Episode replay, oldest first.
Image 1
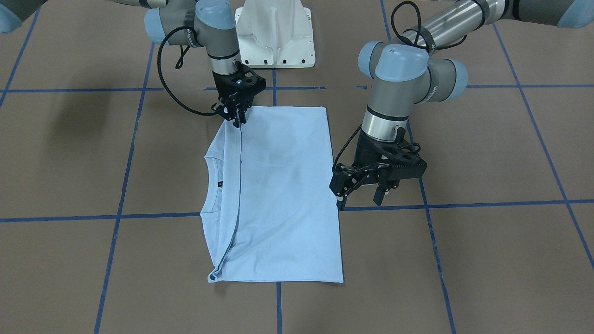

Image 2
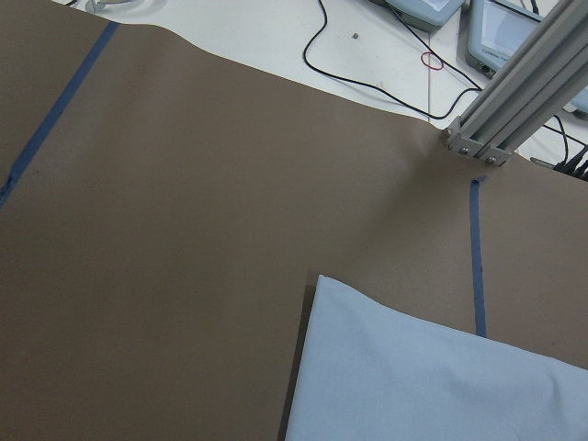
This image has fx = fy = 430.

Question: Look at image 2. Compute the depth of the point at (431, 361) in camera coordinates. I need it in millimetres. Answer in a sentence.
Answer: The camera sees the point at (431, 361) at a depth of 340 millimetres.

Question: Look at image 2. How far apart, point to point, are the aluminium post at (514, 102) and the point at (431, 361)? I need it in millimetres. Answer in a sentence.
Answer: As the crow flies, the aluminium post at (514, 102) to the point at (431, 361) is 248 millimetres.

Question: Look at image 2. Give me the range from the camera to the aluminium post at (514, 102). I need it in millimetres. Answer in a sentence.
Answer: The aluminium post at (514, 102) lies at roughly 395 millimetres from the camera.

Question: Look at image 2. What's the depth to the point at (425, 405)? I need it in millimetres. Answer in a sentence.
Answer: The point at (425, 405) is at a depth of 321 millimetres.

